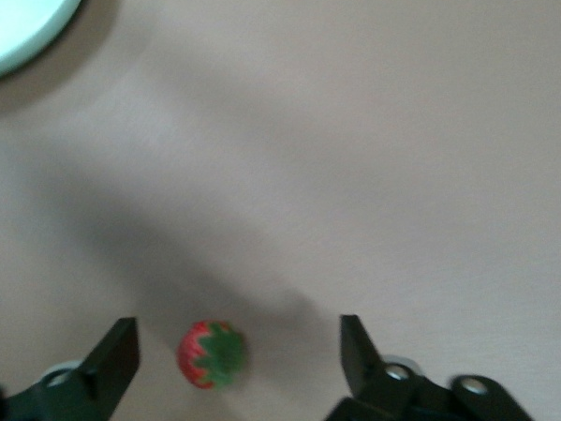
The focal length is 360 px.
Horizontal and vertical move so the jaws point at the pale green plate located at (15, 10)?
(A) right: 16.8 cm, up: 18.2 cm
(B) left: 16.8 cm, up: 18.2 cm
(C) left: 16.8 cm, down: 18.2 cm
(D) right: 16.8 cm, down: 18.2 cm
B
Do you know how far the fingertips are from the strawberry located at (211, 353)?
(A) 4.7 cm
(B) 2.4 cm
B
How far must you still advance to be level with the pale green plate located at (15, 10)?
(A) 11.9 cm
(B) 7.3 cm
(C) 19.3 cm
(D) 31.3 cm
A
